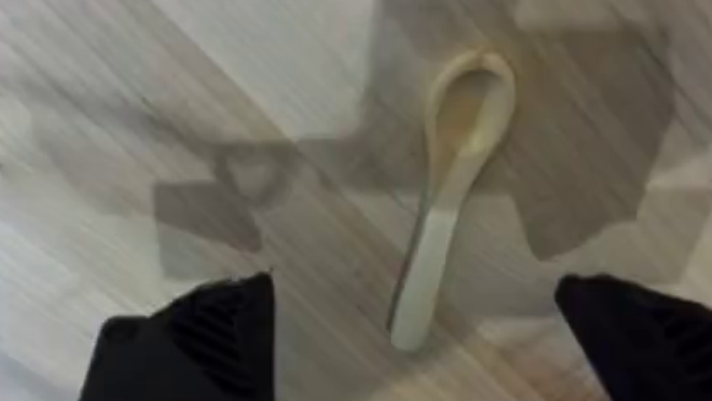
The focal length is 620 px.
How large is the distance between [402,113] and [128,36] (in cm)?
8.2

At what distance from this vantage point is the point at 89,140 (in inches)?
7.26

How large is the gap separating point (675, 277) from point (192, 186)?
171 millimetres

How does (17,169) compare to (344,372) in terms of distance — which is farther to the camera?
(344,372)

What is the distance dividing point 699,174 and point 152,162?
17.2cm

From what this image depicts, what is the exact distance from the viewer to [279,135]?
190mm

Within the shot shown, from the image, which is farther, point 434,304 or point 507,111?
point 434,304

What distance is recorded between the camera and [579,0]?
0.593ft

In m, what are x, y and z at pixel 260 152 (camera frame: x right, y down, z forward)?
(-0.030, -0.015, 0.193)

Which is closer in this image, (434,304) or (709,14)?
(709,14)

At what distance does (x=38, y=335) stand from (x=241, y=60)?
0.132 metres

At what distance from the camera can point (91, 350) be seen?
8.87 inches

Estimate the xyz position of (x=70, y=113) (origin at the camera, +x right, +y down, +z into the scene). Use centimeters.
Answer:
(-8.5, -2.6, 17.9)

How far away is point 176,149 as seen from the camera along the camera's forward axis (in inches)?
7.43

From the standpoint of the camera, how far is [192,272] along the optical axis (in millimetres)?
212

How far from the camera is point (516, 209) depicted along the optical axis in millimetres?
212

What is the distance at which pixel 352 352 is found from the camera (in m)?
0.238
